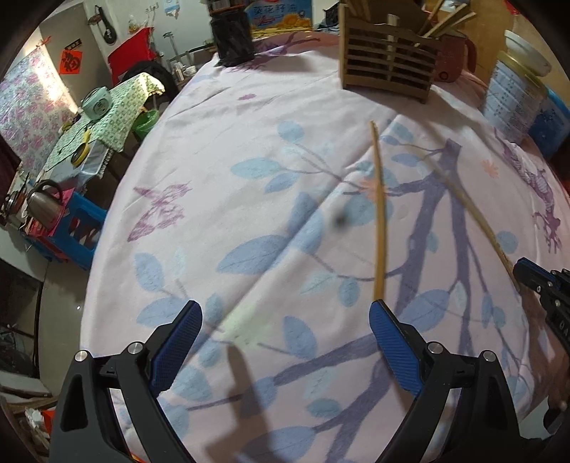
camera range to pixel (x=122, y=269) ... 15 centimeters
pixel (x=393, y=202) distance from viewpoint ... 17 centimeters
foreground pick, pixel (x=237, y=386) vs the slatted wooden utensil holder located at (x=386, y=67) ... pixel (x=237, y=386)
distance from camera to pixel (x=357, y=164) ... 19 centimeters
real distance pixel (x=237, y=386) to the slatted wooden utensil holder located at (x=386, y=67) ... 39 centimeters
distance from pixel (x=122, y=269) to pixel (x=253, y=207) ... 13 centimeters
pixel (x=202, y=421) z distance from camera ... 10 centimeters
